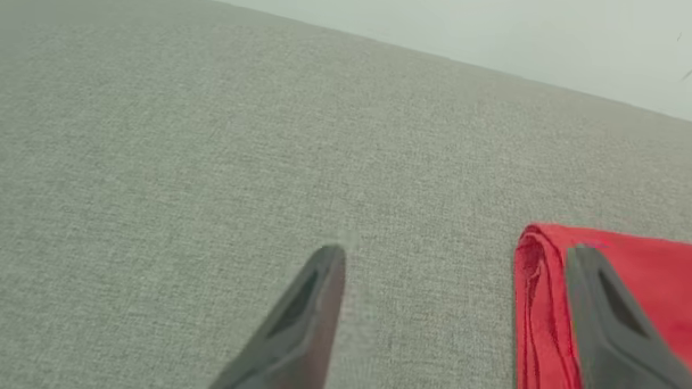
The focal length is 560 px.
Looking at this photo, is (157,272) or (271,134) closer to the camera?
(157,272)

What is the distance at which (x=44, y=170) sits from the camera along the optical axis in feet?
0.88

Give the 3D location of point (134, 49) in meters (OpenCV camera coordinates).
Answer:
(-0.129, -0.090, 0.369)

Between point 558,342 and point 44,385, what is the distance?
7.00 inches

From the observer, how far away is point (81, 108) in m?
0.31

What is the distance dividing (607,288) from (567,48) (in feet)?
1.93

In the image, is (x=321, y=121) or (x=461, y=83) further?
(x=461, y=83)

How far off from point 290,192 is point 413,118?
0.11 m

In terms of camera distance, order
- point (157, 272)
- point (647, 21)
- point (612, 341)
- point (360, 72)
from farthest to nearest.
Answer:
point (647, 21) > point (360, 72) > point (157, 272) > point (612, 341)

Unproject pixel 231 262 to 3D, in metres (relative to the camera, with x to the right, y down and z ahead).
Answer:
(-0.045, 0.027, 0.234)

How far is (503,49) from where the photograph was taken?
61.5 cm

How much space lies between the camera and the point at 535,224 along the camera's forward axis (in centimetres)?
24.8

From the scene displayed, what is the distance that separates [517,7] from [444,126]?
1.062ft

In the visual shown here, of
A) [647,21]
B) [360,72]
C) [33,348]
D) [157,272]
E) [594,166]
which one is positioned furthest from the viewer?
[647,21]

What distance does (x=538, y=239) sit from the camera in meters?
0.24

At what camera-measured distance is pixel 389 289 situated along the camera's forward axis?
230 mm

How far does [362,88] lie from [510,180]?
12.0cm

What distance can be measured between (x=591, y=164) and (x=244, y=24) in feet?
0.91

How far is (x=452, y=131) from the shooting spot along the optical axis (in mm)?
334

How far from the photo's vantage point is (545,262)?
235 millimetres

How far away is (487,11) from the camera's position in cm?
59.6

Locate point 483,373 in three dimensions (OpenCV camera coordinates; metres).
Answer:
(0.051, 0.068, 0.204)
